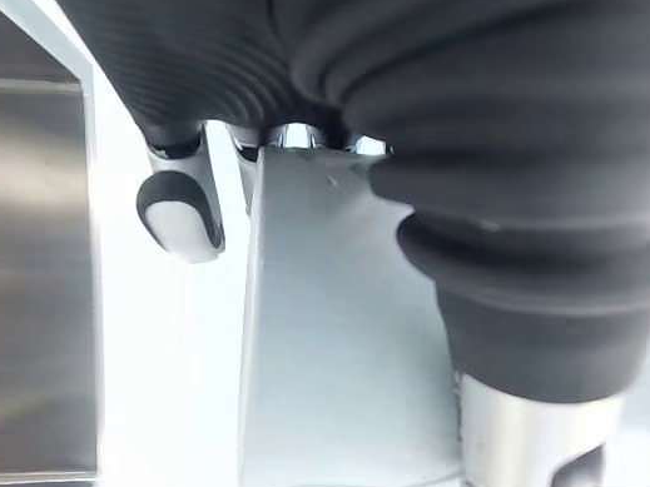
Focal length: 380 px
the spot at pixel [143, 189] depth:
0.111 meters
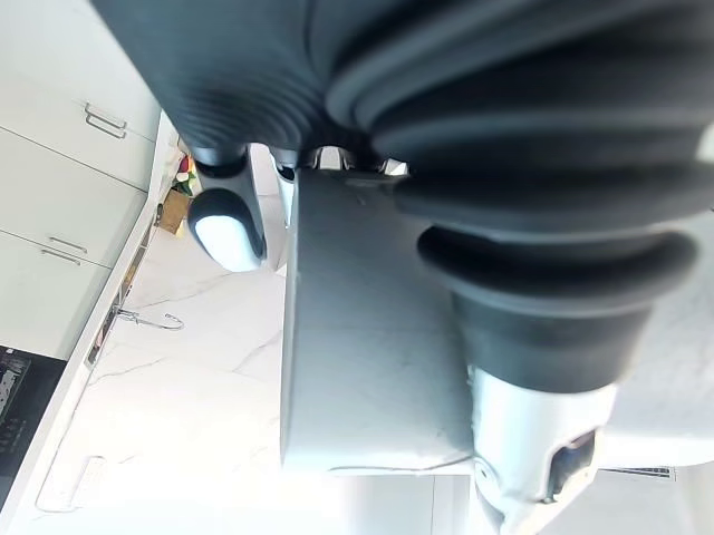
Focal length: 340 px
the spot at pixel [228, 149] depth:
0.096 meters
